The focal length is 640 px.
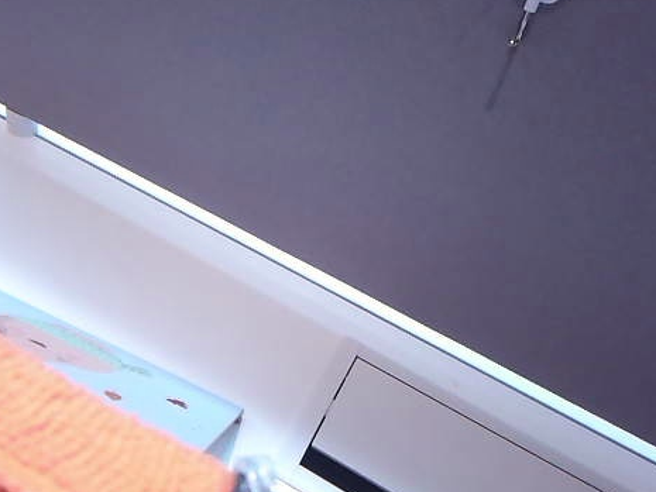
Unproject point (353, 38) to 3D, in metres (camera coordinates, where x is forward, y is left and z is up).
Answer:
(0.347, -0.014, 0.112)

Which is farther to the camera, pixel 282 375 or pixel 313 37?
pixel 282 375

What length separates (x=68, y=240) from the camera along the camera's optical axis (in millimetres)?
428

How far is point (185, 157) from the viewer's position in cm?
43.8

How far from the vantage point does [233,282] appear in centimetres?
44.4

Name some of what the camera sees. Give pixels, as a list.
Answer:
- mirror (96, 371)

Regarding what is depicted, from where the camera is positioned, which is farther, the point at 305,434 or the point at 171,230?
the point at 171,230

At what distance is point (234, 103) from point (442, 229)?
0.150 m

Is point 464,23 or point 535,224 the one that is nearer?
point 464,23

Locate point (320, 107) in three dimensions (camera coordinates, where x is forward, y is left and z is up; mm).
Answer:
(378, 4, 82)

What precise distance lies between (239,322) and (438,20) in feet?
0.722

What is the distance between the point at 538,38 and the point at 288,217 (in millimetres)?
192

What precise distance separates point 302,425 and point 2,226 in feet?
0.784

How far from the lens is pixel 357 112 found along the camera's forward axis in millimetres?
370

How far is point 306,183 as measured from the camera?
41.2cm

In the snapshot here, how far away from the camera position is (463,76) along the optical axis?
336mm

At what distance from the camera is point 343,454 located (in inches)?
14.52

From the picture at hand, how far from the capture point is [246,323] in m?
0.420
